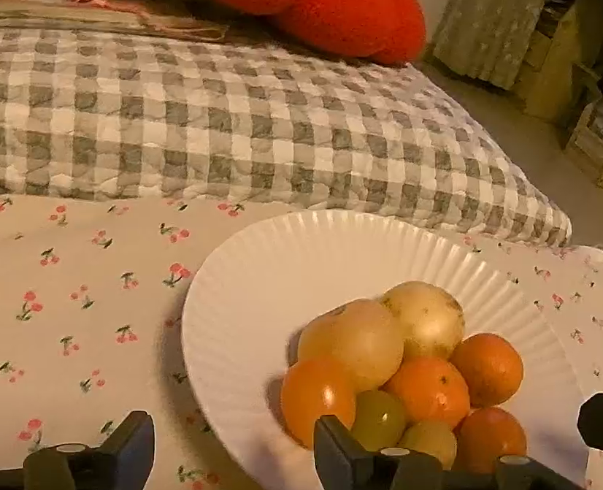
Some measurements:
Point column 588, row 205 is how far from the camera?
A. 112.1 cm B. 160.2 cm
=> B
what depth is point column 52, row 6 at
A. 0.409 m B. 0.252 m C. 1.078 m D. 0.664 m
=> A
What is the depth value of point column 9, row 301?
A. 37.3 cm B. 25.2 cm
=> B
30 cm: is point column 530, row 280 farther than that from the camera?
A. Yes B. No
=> A
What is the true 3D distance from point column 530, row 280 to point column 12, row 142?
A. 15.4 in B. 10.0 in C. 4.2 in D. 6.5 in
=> A
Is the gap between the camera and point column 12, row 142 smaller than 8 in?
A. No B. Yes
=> A
